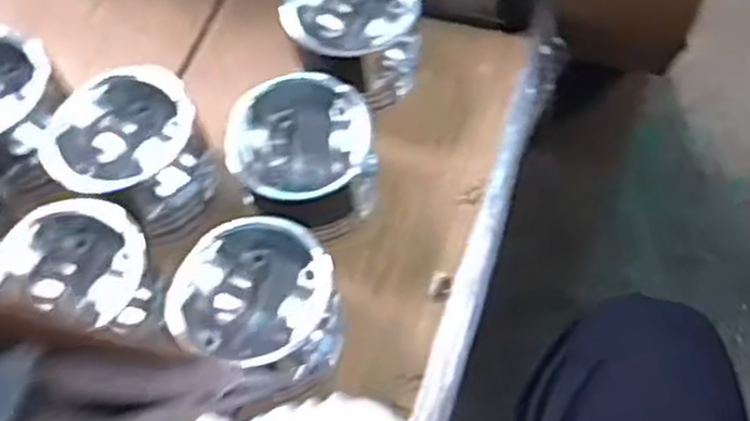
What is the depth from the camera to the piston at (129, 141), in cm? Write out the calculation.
Edge pixels: (60, 104), (215, 194)
Real span across the view ~ 15.0 cm
Span in the image = sqrt((215 - 60)**2 + (194 - 104)**2) = 179 px
Focal length ~ 820 px
Depth = focal length * real span / span in the image = 820 * 15.0 / 179 = 68.7 cm
